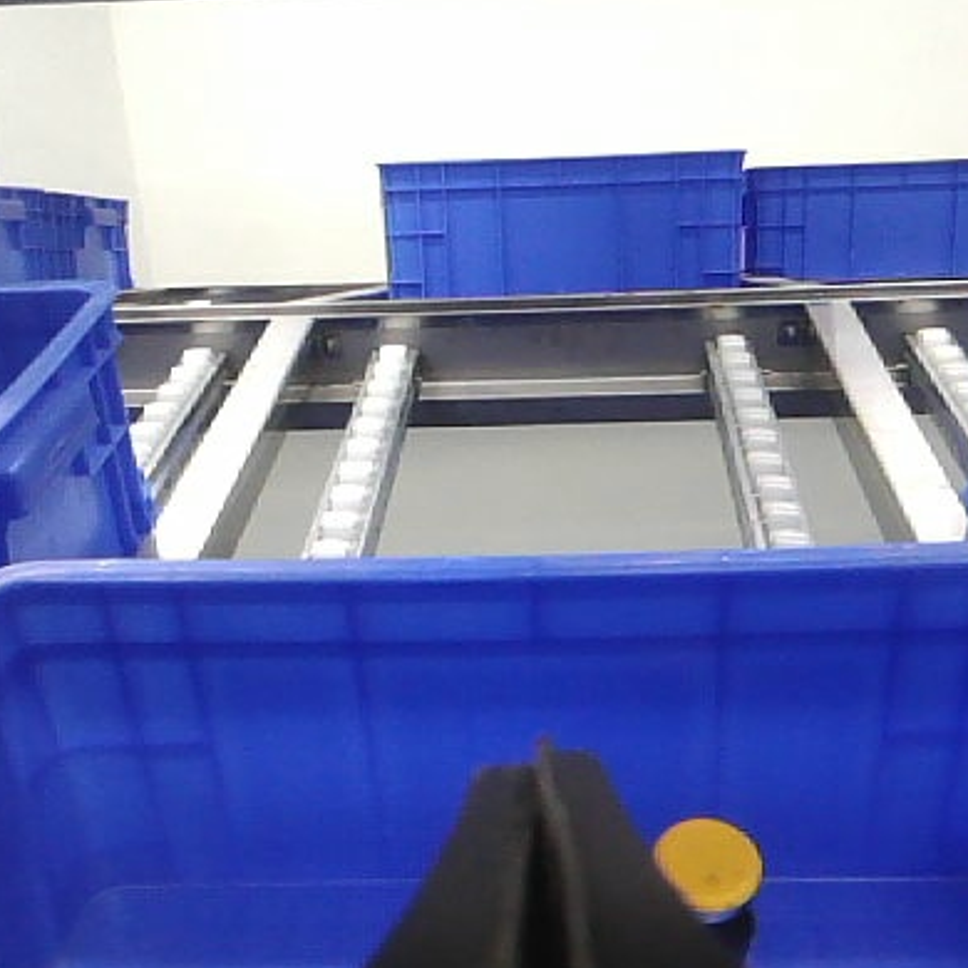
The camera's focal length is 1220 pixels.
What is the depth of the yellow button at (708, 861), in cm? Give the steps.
Actual size ~ 3.7 cm
Edge pixels: (673, 825), (748, 901)
Apparent size = sqrt((748 - 673)**2 + (901 - 825)**2) = 107 px
Depth = focal length * actual size / apparent size = 1220 * 3.7 / 107 = 42.2 cm
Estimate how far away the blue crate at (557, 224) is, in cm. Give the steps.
Actual size ~ 42.2 cm
Edge pixels: (388, 232), (740, 218)
Apparent size = sqrt((740 - 388)**2 + (232 - 218)**2) = 352 px
Depth = focal length * actual size / apparent size = 1220 * 42.2 / 352 = 146.3 cm
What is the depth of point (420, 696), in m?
0.480
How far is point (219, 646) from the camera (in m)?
0.471
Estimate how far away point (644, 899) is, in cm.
8.6
